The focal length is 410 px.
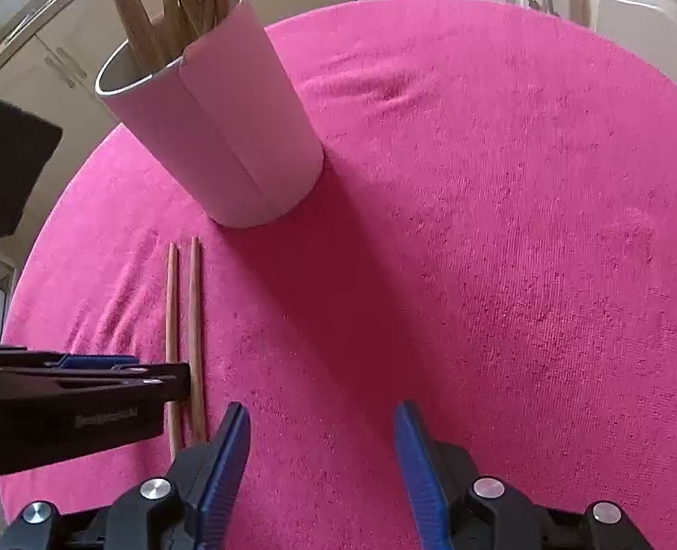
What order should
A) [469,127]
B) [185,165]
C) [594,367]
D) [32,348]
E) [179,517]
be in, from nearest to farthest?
1. [179,517]
2. [594,367]
3. [185,165]
4. [469,127]
5. [32,348]

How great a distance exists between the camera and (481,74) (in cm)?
22.7

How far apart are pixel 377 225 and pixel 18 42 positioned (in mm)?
1193

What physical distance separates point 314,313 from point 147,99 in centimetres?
11.9

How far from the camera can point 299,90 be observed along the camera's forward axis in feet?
0.872

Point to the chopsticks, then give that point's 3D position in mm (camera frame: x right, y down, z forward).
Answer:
[191,324], at (-76, 25, 201)

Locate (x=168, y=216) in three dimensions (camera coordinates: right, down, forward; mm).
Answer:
(-109, -39, 247)

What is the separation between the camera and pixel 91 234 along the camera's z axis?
26.9cm

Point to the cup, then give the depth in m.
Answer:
[220, 125], 0.162 m

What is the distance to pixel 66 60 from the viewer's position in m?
0.852

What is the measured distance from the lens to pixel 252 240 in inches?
8.59

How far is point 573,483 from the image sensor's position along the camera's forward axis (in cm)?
12.5

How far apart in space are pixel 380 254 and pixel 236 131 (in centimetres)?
8.6

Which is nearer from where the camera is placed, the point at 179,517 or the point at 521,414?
the point at 179,517

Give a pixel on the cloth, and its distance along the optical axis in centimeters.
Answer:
(519, 297), 16.4 centimeters

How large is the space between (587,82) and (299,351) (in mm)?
238

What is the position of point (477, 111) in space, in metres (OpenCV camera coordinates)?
(0.080, -0.095, 0.215)

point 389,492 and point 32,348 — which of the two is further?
point 32,348

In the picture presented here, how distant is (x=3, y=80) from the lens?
0.769 meters

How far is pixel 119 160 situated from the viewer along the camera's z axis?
0.985 feet
